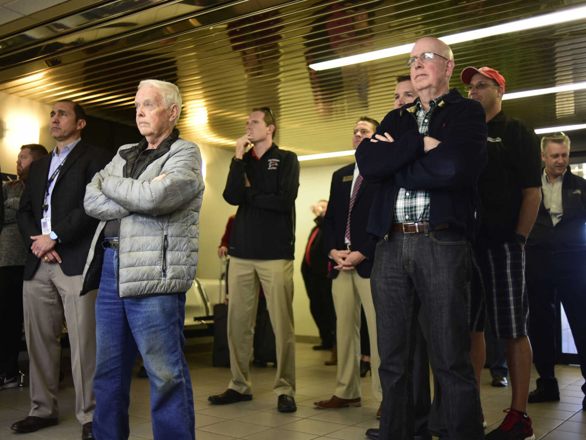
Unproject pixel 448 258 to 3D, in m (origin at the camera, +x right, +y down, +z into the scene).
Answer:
(0.59, 0.15, 2.10)

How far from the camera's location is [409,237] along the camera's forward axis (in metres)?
2.19

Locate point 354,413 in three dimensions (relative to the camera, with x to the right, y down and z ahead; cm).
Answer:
(41, 130, 375)

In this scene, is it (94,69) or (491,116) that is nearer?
(491,116)

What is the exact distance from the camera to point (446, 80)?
2.34 meters

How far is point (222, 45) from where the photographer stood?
474 cm

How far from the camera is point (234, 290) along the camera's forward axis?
4.04 m

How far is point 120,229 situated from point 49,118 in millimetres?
4831

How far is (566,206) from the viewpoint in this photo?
4802mm

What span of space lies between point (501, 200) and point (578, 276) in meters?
1.87

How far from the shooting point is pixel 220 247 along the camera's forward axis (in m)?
6.72

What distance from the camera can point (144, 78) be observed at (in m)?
5.50

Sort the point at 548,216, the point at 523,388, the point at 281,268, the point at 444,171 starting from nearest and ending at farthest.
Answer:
the point at 444,171
the point at 523,388
the point at 281,268
the point at 548,216

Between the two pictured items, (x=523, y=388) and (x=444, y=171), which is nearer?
(x=444, y=171)

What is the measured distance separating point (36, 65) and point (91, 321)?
3.09m

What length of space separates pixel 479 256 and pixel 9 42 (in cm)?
437

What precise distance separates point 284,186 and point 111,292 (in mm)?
1967

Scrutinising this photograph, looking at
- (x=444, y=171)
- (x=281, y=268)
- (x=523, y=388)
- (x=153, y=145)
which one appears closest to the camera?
(x=444, y=171)

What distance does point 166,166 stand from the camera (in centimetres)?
235

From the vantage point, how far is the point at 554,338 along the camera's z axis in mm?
4756

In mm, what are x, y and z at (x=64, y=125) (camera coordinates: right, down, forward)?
(-1426, -593, 3444)

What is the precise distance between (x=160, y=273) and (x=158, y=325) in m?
0.22
